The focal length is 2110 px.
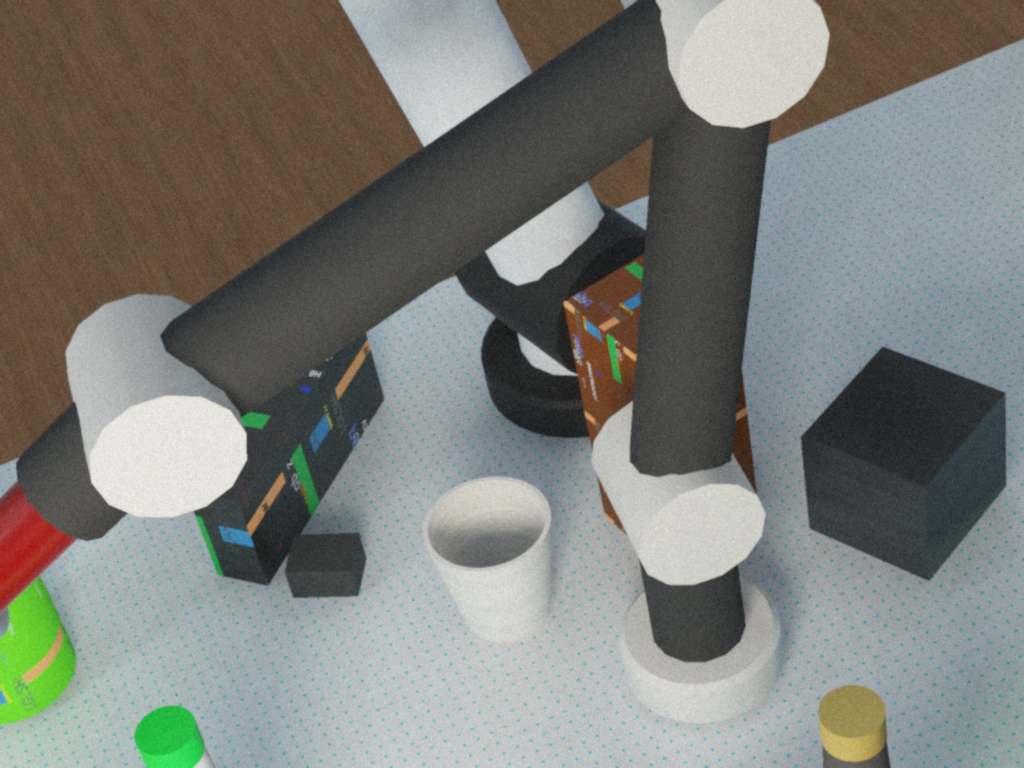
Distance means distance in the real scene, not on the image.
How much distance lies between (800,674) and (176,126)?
229.5 centimetres

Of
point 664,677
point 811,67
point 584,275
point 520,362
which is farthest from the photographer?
point 520,362

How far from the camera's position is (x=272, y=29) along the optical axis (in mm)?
3531

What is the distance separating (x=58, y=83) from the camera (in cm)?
351.6

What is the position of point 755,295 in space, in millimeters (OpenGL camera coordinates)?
(175, 64, -1518)

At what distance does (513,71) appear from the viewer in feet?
4.130

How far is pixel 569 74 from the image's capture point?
969 mm

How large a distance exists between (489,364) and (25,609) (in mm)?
361

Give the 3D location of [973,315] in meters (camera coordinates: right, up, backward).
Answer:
(0.320, 0.048, -1.466)

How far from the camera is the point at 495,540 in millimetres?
1336

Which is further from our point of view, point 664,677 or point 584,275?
point 584,275

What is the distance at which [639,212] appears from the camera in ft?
5.284

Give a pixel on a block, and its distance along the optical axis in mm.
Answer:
(325, 565), 1356 mm

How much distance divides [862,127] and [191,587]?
2.094 feet

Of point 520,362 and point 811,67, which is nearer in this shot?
point 811,67

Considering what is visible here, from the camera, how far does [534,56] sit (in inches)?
131.69

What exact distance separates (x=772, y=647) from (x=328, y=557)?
300 millimetres

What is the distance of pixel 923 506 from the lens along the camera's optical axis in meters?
1.253
